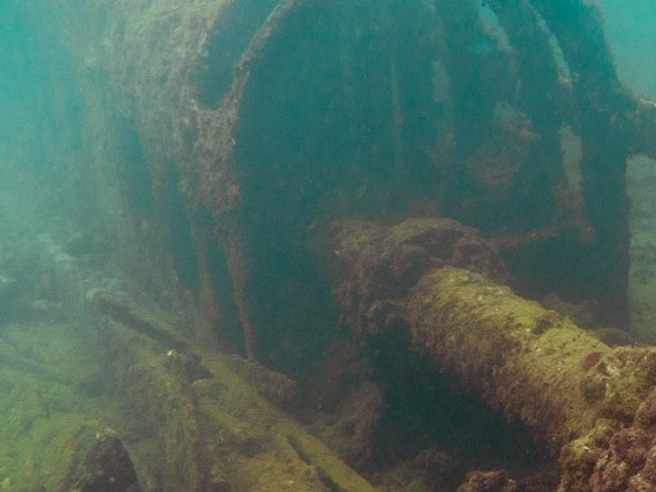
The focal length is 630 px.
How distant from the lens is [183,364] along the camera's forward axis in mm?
8273

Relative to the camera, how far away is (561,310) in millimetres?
6487

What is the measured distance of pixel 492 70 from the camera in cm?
992

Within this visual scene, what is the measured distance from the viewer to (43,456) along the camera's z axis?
31.4 ft

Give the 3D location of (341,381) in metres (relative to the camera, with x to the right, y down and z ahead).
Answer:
(0.20, 1.62, 7.55)

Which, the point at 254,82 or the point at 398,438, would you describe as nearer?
the point at 398,438

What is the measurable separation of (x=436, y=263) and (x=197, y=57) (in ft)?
15.3

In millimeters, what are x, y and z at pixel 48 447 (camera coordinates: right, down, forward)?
(-3709, 2847, 9758)

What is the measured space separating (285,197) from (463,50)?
12.1ft

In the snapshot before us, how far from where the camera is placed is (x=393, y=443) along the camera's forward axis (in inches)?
247

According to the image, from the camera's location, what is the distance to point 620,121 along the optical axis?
7.64 m

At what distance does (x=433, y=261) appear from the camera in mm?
6169

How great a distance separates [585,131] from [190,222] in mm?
5516

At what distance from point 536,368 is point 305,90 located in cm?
570

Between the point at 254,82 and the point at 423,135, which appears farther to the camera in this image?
the point at 423,135

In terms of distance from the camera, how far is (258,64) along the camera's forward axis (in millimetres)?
7484

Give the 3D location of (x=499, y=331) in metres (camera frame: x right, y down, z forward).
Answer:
(1.33, 0.66, 4.66)

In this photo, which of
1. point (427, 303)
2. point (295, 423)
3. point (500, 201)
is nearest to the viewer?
point (427, 303)

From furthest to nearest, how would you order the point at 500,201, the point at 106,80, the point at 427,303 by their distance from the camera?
1. the point at 106,80
2. the point at 500,201
3. the point at 427,303

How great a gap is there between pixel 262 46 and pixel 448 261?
10.5ft

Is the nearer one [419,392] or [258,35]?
[419,392]

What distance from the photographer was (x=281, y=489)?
5736 millimetres

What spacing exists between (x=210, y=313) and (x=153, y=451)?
1.91m
